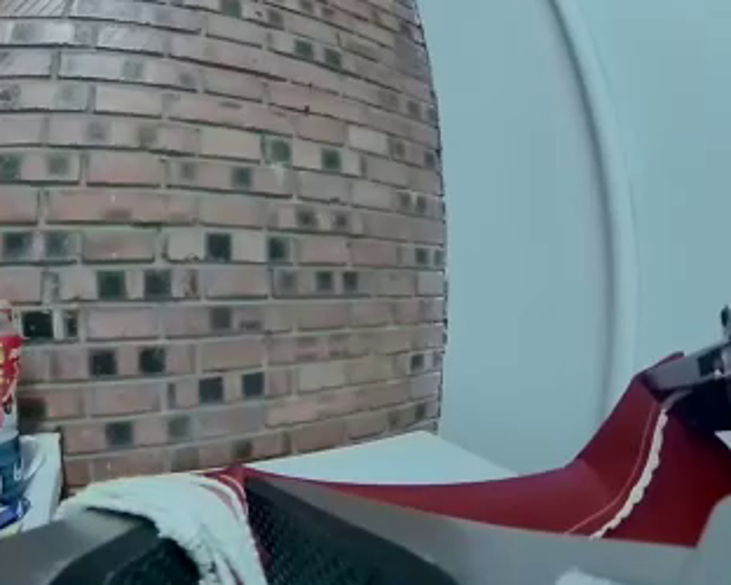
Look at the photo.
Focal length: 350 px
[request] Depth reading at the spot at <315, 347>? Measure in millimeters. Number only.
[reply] 664
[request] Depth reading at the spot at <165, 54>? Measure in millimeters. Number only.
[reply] 469
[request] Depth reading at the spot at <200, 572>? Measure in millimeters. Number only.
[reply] 72
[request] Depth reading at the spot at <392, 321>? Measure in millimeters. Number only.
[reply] 795
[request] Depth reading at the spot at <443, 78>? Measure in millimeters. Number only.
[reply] 880
